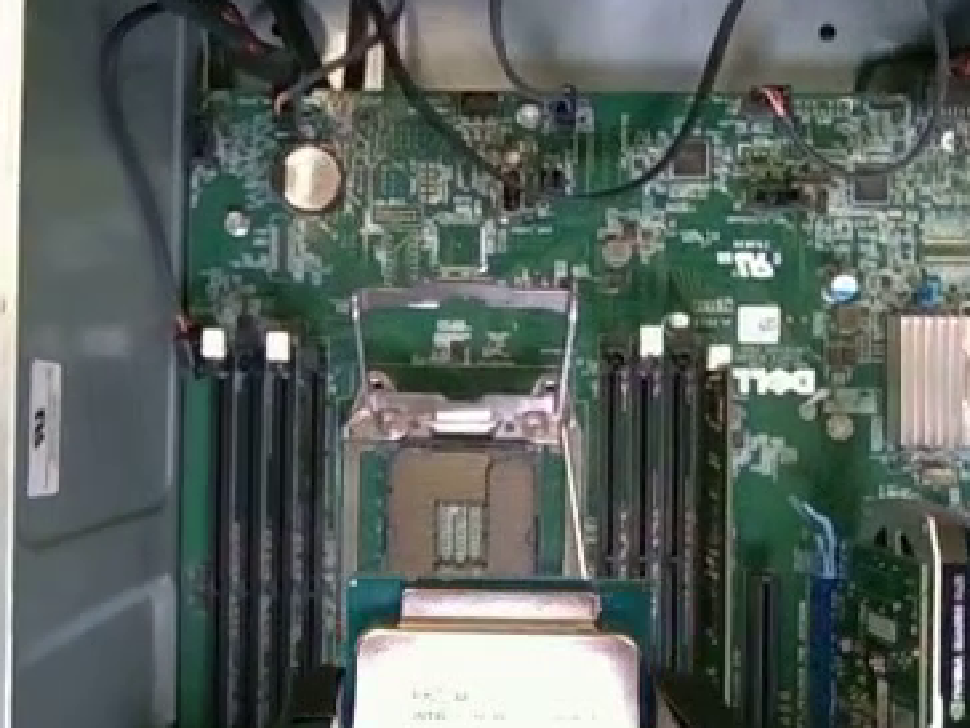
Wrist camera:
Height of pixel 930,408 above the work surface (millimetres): 24
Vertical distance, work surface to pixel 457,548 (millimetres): 20
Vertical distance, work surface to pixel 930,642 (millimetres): 85
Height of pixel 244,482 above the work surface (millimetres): 21
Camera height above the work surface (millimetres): 360
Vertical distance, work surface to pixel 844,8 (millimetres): 0
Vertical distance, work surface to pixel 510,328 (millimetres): 16
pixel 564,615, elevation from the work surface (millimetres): 210
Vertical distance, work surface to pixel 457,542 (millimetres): 20
